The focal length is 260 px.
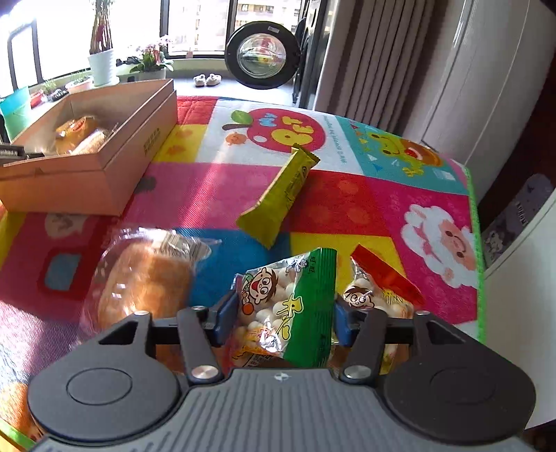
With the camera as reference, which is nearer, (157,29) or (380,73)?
(380,73)

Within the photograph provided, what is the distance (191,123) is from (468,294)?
0.41m

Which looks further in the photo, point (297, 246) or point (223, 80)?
point (223, 80)

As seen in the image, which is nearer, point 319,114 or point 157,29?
point 319,114

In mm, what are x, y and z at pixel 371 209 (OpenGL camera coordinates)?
(95, 27, -262)

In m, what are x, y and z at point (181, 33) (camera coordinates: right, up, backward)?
(-0.992, 2.000, -1.871)

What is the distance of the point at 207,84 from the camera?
1939mm

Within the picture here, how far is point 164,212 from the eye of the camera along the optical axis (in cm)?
22.0

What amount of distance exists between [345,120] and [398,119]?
0.49m

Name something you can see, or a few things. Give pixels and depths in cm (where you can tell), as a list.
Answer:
- green snack bag (292, 312)
- red-topped snack bag (378, 288)
- woven cartoon play mat (347, 194): 27.1 cm
- clear wrapper (146, 278)
- long yellow-green wafer bar (281, 194): 22.7 cm

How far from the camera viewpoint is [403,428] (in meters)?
0.04

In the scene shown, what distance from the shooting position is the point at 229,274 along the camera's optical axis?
0.19 m

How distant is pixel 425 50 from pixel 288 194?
759 millimetres

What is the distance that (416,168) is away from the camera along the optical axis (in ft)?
1.14

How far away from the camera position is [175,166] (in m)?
0.27

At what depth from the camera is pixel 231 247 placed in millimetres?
206

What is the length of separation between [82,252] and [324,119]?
15.24 inches

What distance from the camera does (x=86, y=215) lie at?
20.4 cm
